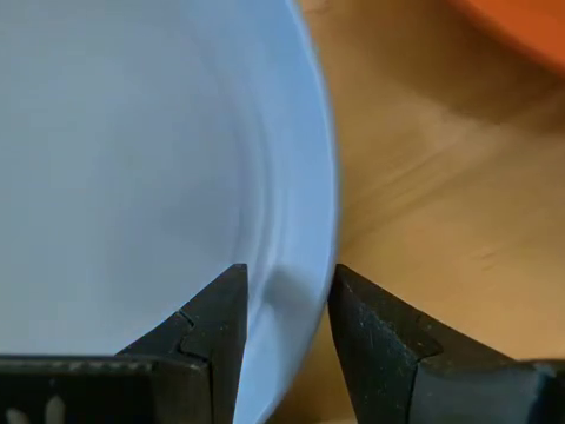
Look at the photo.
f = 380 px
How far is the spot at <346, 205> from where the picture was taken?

122 mm.

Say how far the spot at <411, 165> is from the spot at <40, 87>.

119 mm.

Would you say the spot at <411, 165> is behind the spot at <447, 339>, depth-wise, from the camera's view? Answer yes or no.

Yes.

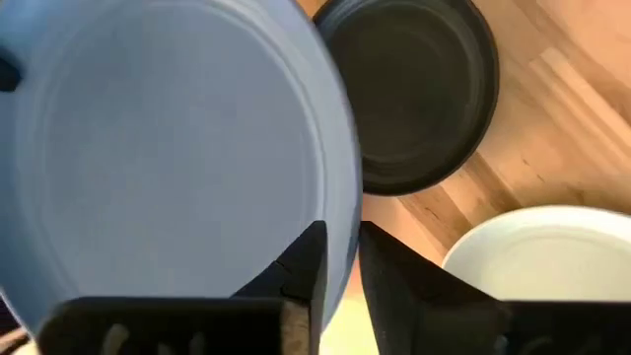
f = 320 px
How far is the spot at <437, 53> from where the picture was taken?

277 mm.

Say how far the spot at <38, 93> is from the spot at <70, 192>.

51 mm.

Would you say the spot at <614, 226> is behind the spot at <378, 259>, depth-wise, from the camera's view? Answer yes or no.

Yes.

